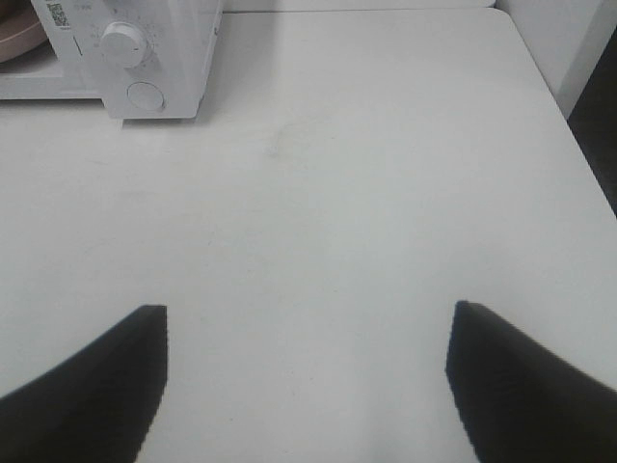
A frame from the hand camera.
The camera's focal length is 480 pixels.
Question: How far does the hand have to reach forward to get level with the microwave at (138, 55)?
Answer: The forward offset of the microwave at (138, 55) from the gripper's fingertips along the tool axis is 36.1 cm.

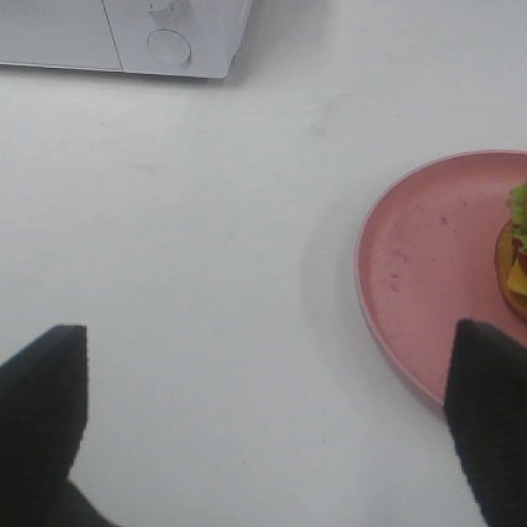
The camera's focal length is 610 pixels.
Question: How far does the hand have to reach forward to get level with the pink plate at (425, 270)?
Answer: The forward offset of the pink plate at (425, 270) from the gripper's fingertips along the tool axis is 25.8 cm.

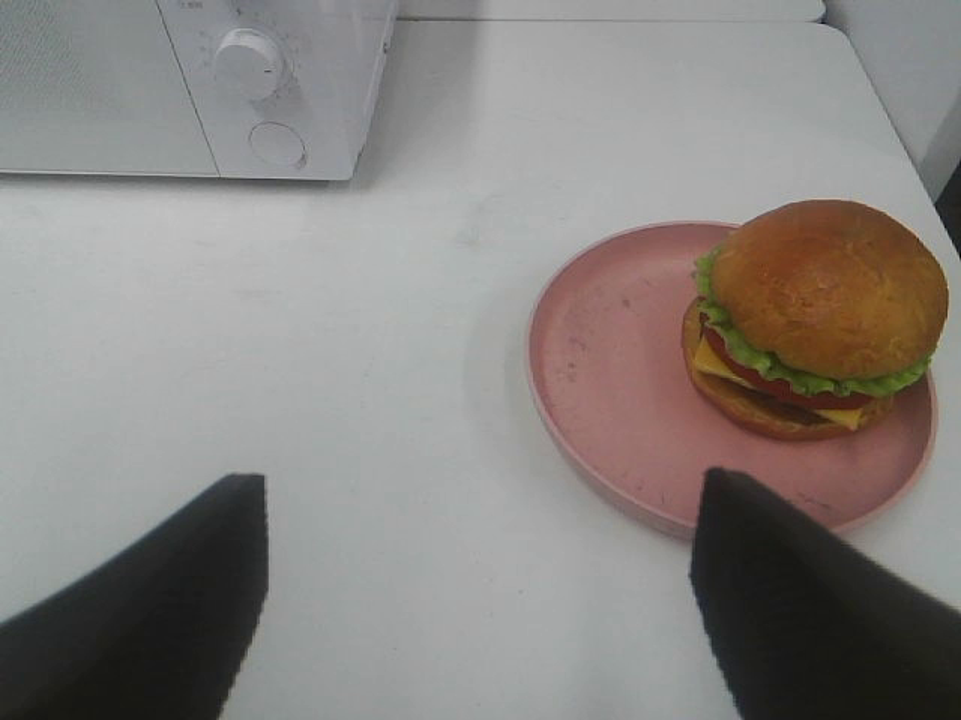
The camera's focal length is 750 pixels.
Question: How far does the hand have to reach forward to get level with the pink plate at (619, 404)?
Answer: The forward offset of the pink plate at (619, 404) from the gripper's fingertips along the tool axis is 26.7 cm.

